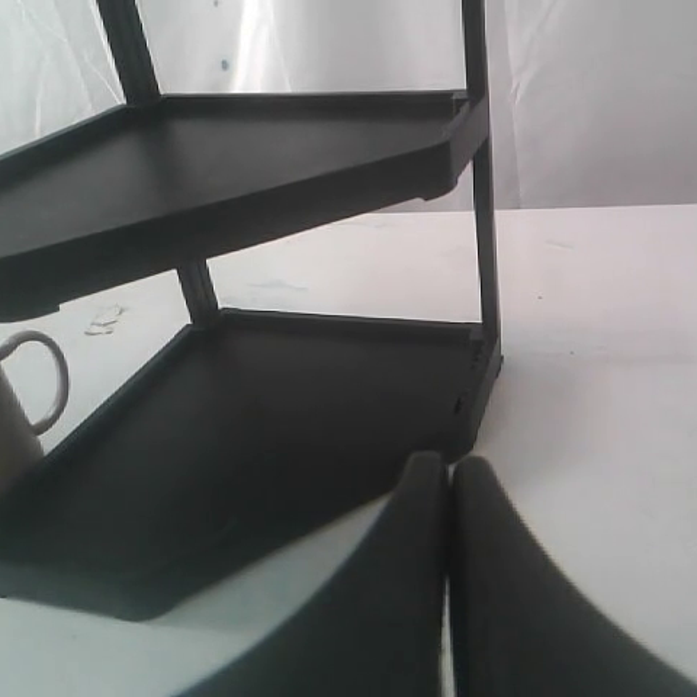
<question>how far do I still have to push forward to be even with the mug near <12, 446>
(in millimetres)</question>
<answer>Around 235 millimetres to go.</answer>
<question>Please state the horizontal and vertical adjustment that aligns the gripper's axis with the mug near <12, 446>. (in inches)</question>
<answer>You'd move 8.9 inches to the left and 4.9 inches down.</answer>
